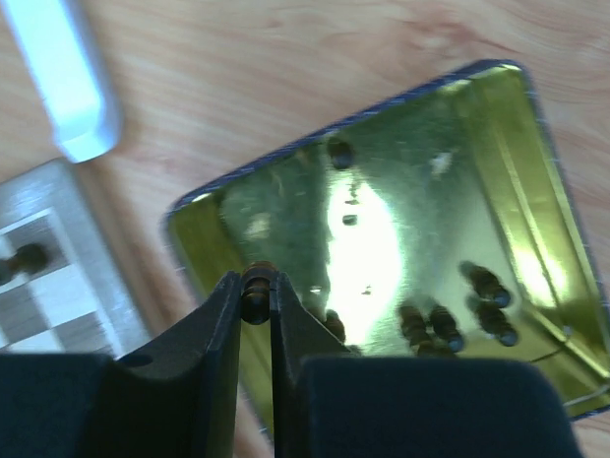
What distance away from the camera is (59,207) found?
0.22m

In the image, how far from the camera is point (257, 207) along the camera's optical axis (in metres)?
0.24

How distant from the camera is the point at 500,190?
23.4 cm

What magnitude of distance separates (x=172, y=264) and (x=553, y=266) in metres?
0.21

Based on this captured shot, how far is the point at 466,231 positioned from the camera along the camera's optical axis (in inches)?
9.49

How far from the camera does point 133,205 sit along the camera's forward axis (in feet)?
0.80

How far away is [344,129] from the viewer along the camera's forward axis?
0.23m

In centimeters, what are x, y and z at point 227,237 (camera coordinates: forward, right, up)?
(24.2, -4.5, -0.5)

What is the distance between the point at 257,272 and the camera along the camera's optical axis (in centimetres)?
15.4

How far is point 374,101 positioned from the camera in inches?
9.08

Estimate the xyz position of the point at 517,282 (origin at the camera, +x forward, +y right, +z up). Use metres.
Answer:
(0.247, 0.119, -0.030)

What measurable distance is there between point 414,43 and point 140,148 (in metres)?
0.16

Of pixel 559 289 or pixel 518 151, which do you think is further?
pixel 559 289

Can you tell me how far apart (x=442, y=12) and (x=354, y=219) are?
4.56 inches

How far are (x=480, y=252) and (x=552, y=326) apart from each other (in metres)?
0.06

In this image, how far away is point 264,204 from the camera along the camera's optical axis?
0.24 meters

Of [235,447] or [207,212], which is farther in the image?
[235,447]

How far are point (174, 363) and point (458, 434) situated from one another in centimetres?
5.1

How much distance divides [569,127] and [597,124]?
0.01 meters

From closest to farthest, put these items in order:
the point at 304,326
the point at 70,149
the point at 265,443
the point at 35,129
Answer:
the point at 304,326 → the point at 70,149 → the point at 35,129 → the point at 265,443

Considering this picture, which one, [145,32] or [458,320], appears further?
[458,320]

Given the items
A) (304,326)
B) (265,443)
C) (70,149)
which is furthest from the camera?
(265,443)

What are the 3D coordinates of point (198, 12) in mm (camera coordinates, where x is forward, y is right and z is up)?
(222, -57, 116)
